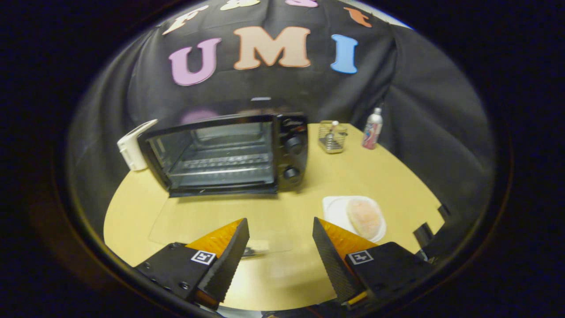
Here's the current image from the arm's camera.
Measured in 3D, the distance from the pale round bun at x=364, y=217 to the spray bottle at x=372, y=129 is 40.4cm.
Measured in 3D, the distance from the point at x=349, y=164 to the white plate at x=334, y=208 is 21.0cm.
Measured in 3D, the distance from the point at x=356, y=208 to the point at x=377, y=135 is 38.8cm.
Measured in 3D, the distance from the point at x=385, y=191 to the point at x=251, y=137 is 44.0cm.
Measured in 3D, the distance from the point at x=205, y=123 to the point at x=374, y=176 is 45.6cm.
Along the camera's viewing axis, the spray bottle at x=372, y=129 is 47.4cm out.
